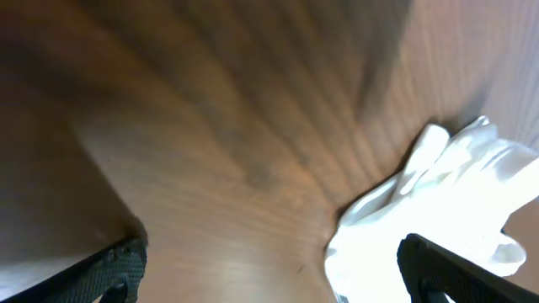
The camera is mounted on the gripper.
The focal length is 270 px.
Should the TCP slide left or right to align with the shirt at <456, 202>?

That's right.

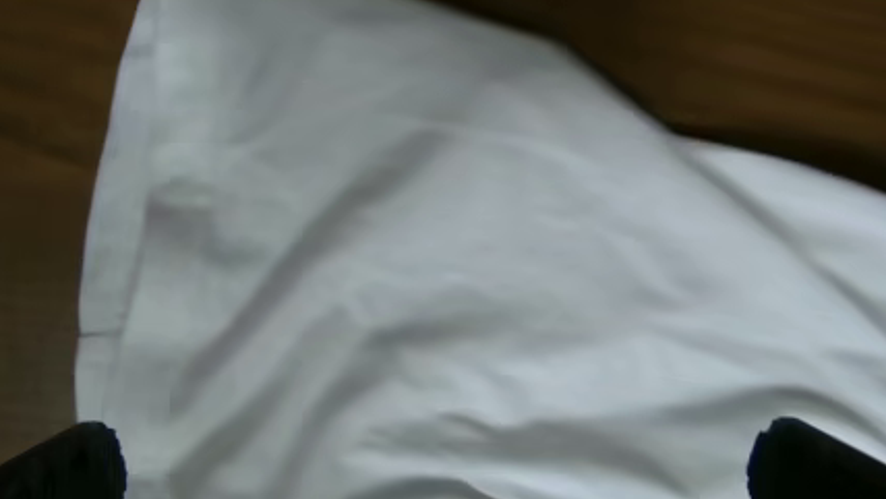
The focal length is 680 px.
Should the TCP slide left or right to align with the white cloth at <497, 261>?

That's right.

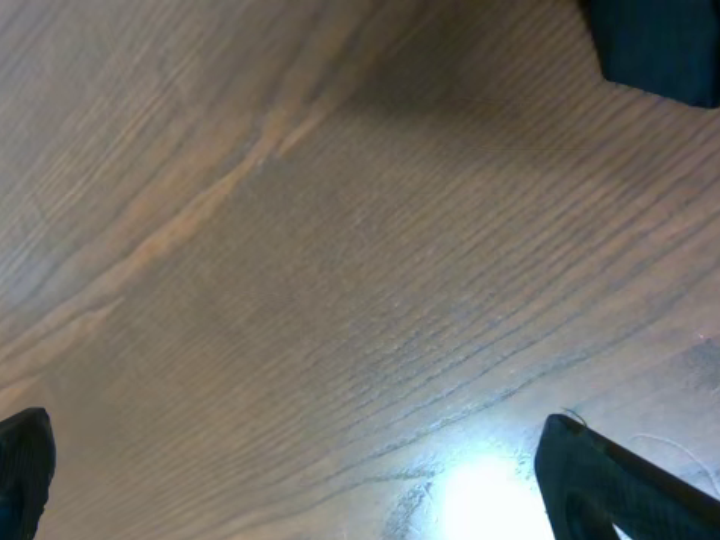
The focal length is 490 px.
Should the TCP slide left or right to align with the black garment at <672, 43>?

That's right.

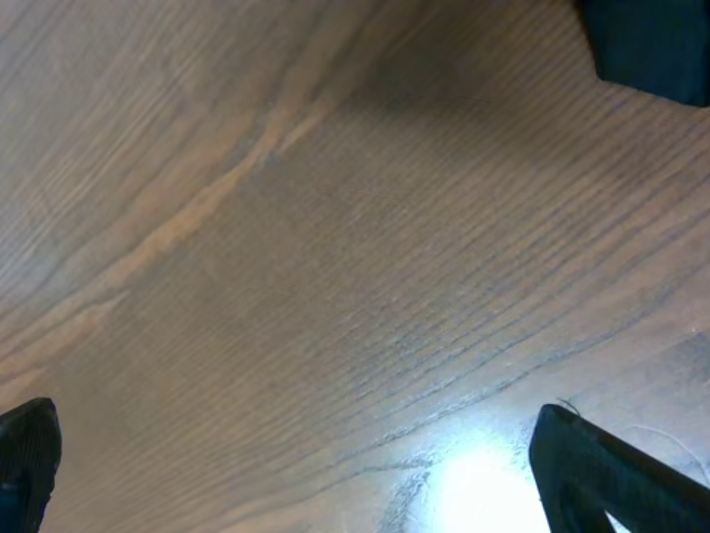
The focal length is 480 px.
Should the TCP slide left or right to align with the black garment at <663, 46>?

That's right.

